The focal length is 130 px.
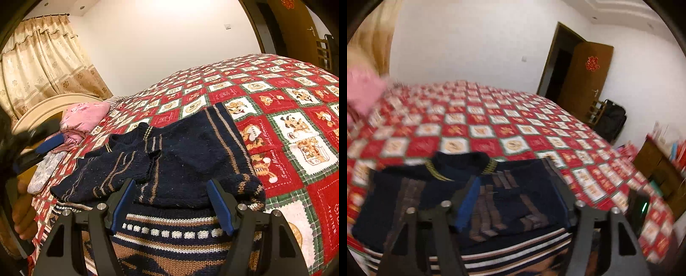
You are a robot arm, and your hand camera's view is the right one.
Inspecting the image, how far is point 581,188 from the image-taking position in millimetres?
338

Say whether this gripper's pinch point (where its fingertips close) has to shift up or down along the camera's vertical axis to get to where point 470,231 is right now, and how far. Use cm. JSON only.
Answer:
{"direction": "down", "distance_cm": 10.7}

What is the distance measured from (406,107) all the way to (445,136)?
1.263 feet

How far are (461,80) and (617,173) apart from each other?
2.025 m

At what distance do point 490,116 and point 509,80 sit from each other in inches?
66.45

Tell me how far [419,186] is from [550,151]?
0.418 meters

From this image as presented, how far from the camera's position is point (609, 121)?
170.2 cm

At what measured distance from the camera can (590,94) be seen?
2035 millimetres

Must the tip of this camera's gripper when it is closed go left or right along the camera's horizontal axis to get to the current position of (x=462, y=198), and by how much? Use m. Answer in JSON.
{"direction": "left", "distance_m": 0.036}

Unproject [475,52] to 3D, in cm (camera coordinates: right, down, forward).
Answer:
(-53.3, -132.1, 146.2)

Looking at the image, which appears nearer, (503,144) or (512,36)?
(503,144)

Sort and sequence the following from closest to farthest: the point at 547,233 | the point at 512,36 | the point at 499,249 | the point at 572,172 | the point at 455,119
1. the point at 499,249
2. the point at 547,233
3. the point at 572,172
4. the point at 455,119
5. the point at 512,36

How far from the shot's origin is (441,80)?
1.479 meters

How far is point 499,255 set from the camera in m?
0.148

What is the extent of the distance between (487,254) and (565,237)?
15.5cm

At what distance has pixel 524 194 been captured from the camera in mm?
267

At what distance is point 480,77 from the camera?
1.734m

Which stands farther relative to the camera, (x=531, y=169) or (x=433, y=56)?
(x=433, y=56)

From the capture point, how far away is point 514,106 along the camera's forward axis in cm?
81.2

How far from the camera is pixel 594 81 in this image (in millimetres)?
1907

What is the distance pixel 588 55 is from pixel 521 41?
1461 mm

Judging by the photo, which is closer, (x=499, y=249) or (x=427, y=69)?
(x=499, y=249)

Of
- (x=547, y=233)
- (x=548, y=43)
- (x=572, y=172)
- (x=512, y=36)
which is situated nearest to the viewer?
(x=547, y=233)

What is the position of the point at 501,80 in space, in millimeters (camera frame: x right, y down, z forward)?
(-180, -1049, 1919)

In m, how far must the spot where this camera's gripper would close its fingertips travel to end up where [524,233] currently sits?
0.142

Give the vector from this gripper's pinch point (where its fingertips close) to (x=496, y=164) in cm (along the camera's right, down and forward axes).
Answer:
(-4.1, 1.3, 19.6)

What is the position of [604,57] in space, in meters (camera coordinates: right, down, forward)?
(1.725, -1.642, 1.544)
